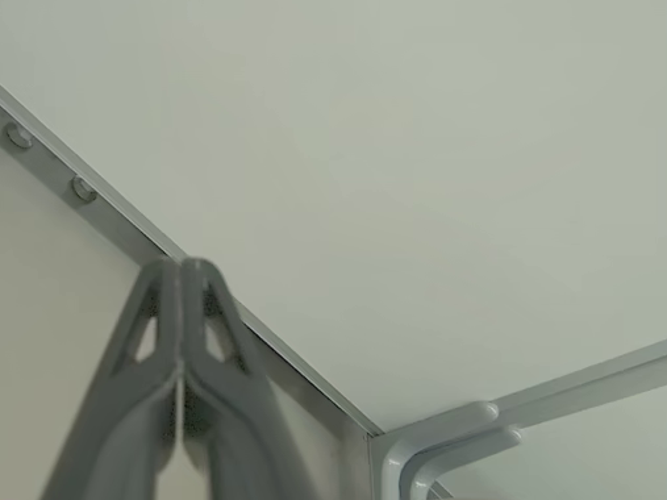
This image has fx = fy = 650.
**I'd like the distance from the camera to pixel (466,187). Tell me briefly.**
Pixel (466,187) sits about 69.8 centimeters away.

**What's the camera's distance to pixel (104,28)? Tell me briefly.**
Roughly 56.6 centimeters from the viewpoint.

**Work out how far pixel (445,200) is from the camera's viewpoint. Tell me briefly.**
It's 70.8 centimeters away.

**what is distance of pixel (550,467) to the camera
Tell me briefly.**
The camera is 101.7 centimeters from pixel (550,467).

